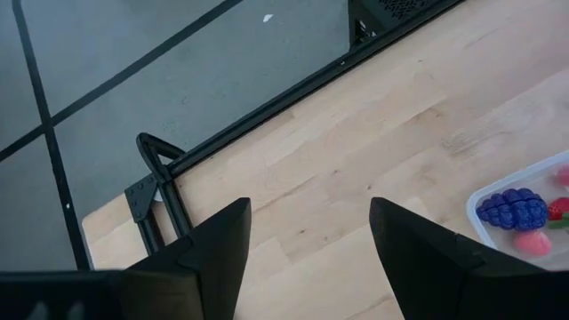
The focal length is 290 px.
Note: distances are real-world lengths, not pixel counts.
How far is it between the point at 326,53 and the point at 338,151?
1.098 metres

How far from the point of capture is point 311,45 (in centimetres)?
141.4

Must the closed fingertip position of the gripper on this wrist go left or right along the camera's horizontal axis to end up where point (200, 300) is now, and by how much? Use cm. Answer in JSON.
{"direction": "left", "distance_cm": 2.8}

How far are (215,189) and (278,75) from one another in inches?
42.59

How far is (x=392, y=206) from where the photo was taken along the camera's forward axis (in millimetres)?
95

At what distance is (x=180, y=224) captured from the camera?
0.431 m

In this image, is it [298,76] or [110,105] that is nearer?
[298,76]

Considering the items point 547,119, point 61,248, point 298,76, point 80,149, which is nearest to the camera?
point 547,119

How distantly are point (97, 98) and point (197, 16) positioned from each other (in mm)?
757

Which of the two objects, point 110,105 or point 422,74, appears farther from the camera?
point 110,105

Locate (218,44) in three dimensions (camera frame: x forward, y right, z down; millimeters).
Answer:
(1553, -371, -642)

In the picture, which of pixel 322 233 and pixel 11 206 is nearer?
pixel 322 233

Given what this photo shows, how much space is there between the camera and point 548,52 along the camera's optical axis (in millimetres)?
384

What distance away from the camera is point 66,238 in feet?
4.938

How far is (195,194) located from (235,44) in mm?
1270

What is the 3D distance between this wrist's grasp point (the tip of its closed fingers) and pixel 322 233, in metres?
0.305

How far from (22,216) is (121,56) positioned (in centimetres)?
106.9

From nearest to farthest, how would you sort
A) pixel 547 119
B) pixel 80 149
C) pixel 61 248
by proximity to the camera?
1. pixel 547 119
2. pixel 61 248
3. pixel 80 149

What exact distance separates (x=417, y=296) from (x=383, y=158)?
0.345 metres

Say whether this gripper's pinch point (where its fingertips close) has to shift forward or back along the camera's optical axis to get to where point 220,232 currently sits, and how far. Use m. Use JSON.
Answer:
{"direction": "back", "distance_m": 0.034}

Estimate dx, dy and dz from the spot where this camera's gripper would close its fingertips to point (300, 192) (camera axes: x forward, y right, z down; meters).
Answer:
(0.311, 0.010, 0.024)

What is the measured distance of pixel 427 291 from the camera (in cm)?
7.1

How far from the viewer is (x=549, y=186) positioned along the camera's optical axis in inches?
13.37

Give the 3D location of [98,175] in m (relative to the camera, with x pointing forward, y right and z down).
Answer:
(1.544, -1.021, 0.070)

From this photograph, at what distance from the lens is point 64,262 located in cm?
147.2

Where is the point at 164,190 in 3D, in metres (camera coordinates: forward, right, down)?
(0.449, -0.192, 0.044)

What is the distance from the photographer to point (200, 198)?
1.492 feet
